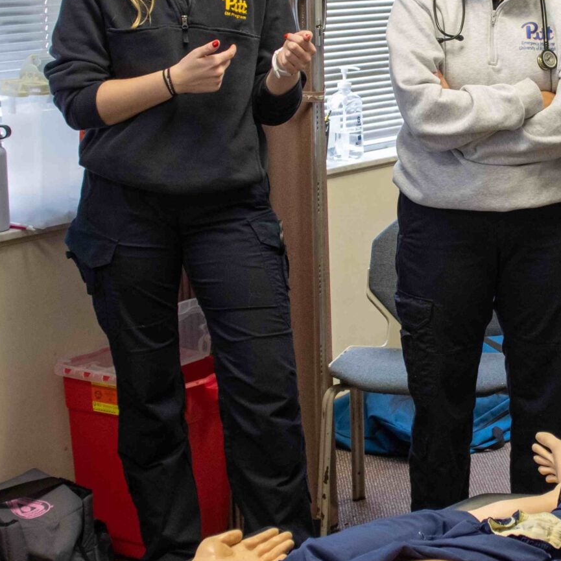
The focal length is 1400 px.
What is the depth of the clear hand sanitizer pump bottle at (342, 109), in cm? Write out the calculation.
Edge pixels: (342, 67), (347, 162)
Actual size ≈ 28.8 cm
Apparent size = sqrt((347 - 342)^2 + (162 - 67)^2) = 95 px
Distance from the camera = focal length * actual size / apparent size = 1400 * 28.8 / 95 = 424.4 cm
